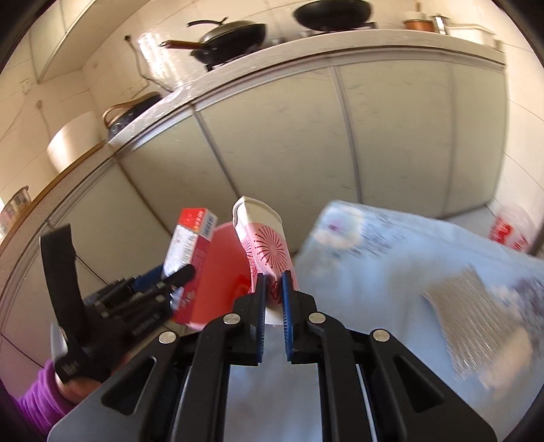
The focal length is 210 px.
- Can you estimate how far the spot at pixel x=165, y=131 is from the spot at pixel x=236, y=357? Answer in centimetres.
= 66.6
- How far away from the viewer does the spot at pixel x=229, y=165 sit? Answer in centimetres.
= 62.2
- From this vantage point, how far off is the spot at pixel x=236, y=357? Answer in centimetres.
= 6.6
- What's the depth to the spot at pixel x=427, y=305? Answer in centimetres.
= 18.1
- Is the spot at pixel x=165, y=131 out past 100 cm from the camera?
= no
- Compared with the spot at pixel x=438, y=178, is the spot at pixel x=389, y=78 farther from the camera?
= no
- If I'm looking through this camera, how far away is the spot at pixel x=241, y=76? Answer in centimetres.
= 43.7
